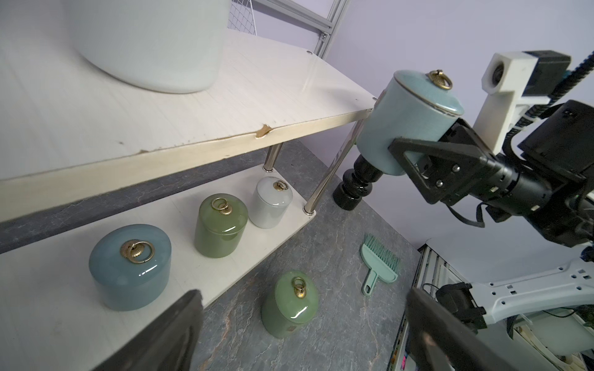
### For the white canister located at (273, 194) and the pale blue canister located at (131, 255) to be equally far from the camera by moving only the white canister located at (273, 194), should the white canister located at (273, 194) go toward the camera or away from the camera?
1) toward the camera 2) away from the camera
1

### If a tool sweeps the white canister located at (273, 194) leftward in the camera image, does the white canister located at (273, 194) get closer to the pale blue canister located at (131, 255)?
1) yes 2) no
1

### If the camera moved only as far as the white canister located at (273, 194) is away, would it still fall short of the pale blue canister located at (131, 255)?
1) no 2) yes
1

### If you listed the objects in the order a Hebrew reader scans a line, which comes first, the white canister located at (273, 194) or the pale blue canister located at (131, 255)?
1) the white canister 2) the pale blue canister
1

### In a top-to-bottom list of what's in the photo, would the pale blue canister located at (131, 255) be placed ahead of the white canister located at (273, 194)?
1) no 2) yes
1

